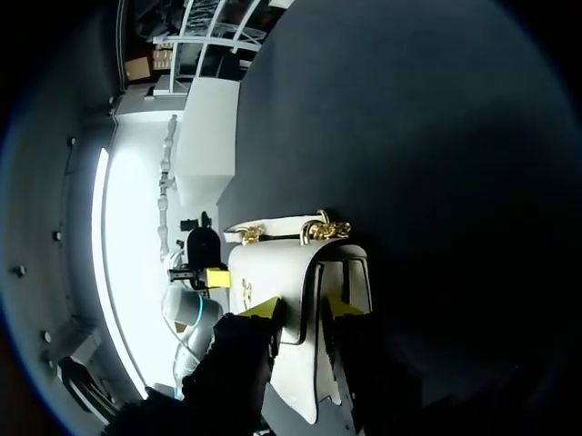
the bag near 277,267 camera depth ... 0.13 meters
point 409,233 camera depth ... 0.09 meters
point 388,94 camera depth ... 0.09 meters
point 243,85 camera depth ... 0.41 meters
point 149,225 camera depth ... 2.07 meters
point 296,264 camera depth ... 0.11 meters
